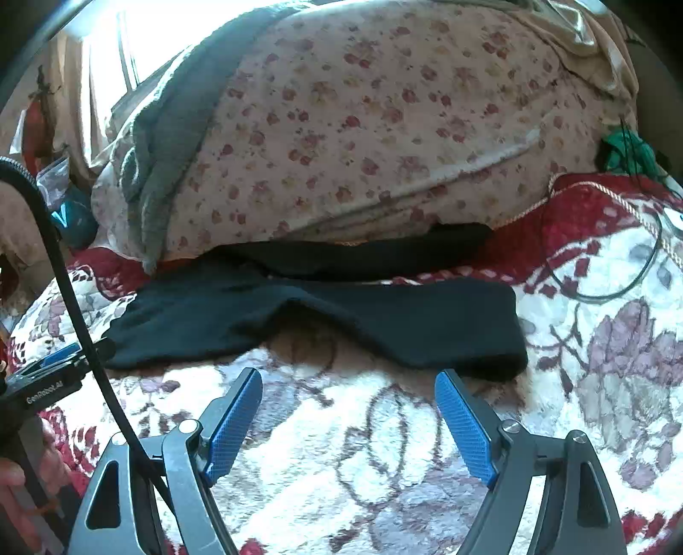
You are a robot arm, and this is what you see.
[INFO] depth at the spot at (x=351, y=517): 11.9 centimeters
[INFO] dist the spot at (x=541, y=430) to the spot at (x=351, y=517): 14.4 centimeters
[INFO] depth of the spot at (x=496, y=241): 33.4 centimeters
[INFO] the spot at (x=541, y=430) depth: 13.4 centimeters
